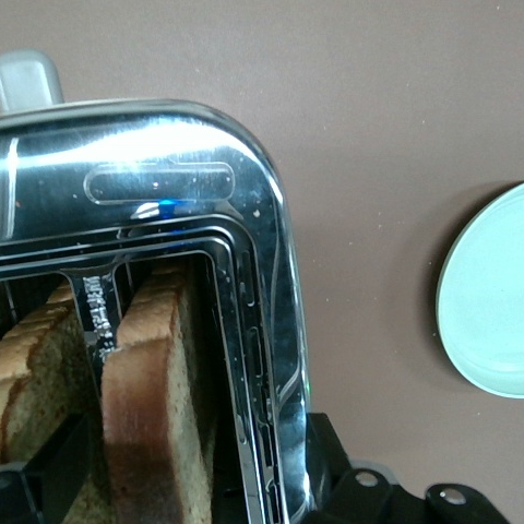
depth at the bread slice at (159, 415): 4.9 inches
Own-frame vertical end effector shift toward the bread slice at (159, 415): up
the bread slice at (159, 415) left/right from fingers: left: 0.3 inches
